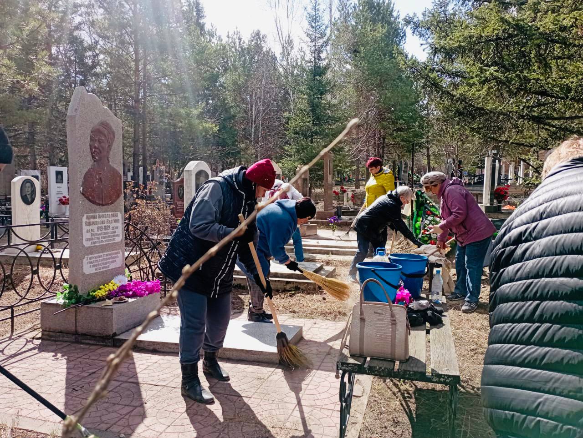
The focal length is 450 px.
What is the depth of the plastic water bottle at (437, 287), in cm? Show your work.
Opposite edges: (438, 267), (436, 302)
Physical size ~ 34.6 cm
Size in the image = sqrt((438 - 436)**2 + (302 - 267)**2) = 35 px
Depth = focal length * physical size / size in the image = 450 * 34.6 / 35 = 444.9 cm
